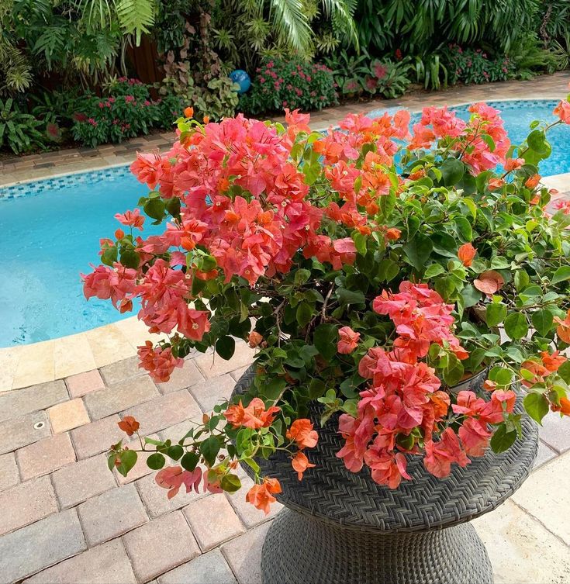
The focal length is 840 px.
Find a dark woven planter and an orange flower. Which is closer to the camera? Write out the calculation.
Dark woven planter: at (385, 517), depth ≈ 135.4 cm
Orange flower: at (251, 415), depth ≈ 118.0 cm
Comparison: 118.0 < 135.4
Answer: orange flower
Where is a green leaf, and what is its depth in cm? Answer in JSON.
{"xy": [419, 250], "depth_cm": 127.7}
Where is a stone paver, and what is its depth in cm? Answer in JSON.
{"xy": [164, 411], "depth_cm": 247.8}
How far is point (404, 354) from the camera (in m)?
1.148
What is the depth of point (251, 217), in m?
1.164
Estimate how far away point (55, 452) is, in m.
2.330
